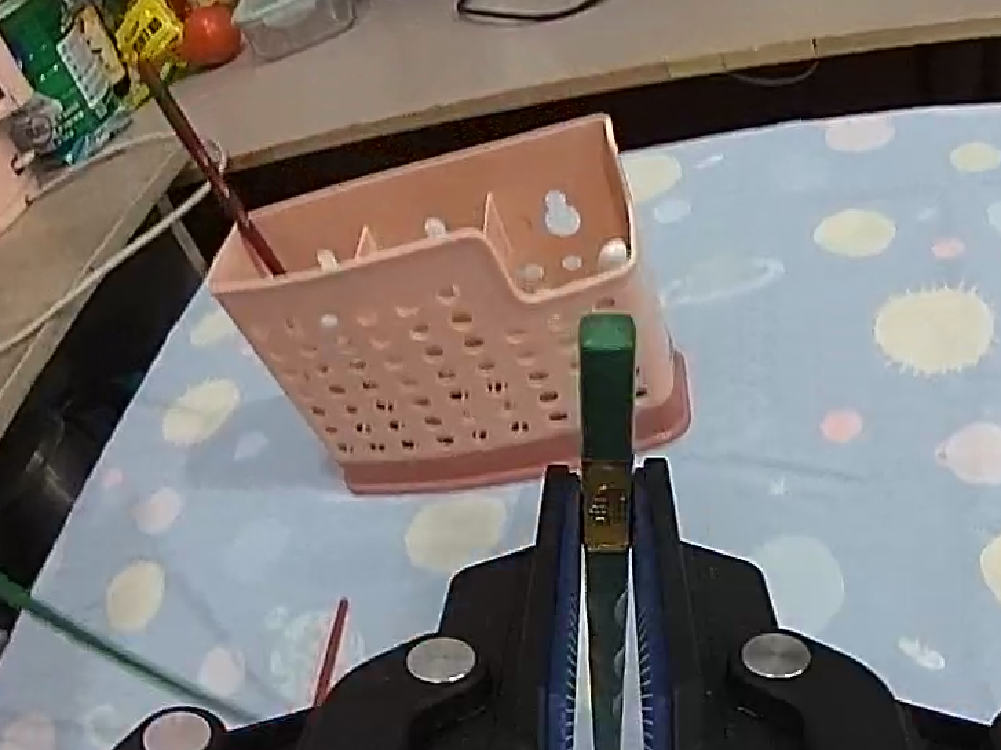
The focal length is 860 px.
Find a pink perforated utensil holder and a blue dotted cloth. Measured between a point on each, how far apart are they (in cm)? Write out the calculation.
Pink perforated utensil holder: at (423, 318), depth ~ 34.7 cm
Blue dotted cloth: at (974, 436), depth ~ 35.6 cm
Gap in the image plane ~ 24.7 cm
Depth gap = 35.6 - 34.7 = 0.9 cm
Total distance = sqrt(gap in the image plane**2 + depth gap**2) = sqrt(24.7**2 + 0.9**2) = 24.7 cm
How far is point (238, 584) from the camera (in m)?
0.401
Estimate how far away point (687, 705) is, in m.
0.072
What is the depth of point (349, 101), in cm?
74.3
